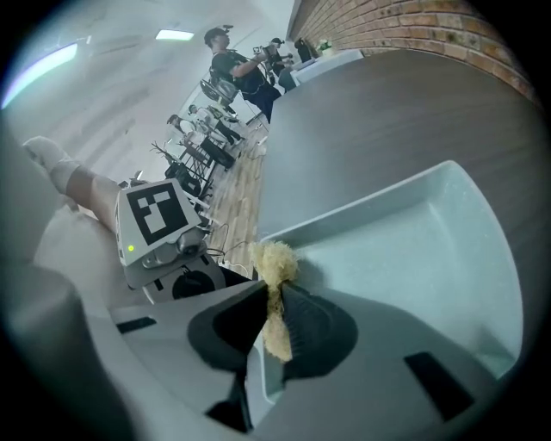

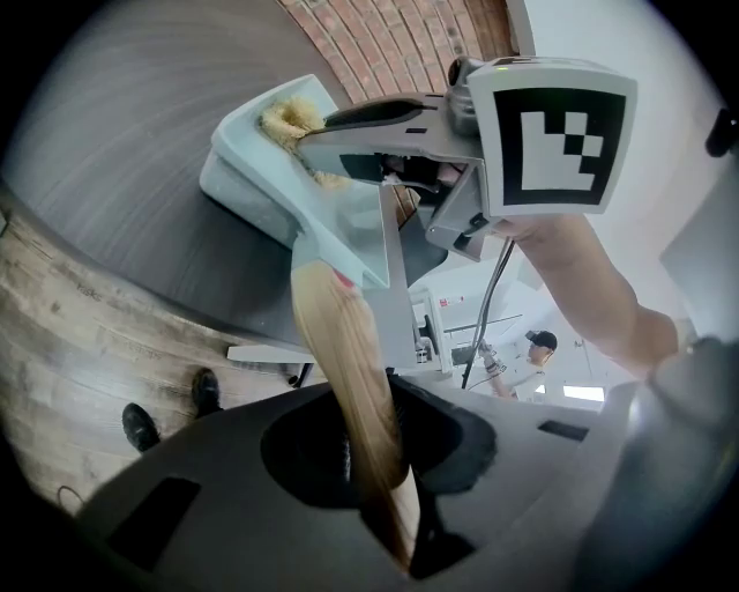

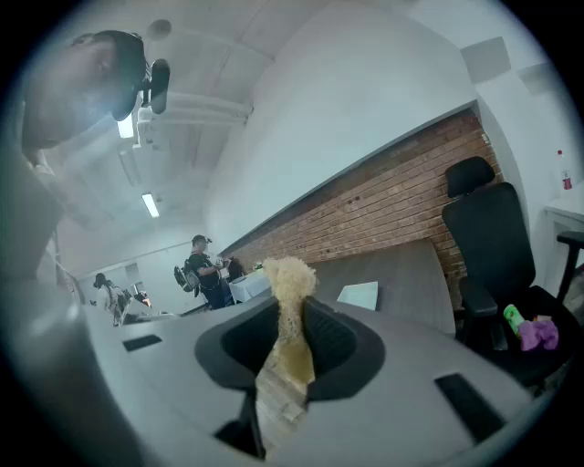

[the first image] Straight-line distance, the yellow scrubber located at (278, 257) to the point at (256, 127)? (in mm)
around 3731 millimeters
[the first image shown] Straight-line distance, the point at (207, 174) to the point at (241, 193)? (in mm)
around 1903 millimeters
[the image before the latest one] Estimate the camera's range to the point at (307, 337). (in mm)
around 81 millimeters
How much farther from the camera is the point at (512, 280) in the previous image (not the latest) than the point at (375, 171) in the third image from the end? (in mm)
1106 millimeters
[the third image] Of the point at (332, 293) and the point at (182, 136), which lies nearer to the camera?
the point at (332, 293)
